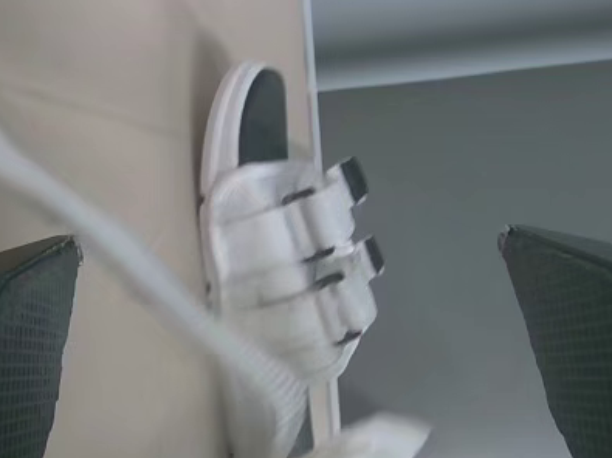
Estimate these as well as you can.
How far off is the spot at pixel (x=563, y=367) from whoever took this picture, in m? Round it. 0.09 m
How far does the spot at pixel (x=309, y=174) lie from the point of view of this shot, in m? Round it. 0.30 m
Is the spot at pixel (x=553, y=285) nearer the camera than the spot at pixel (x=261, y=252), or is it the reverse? the spot at pixel (x=553, y=285)
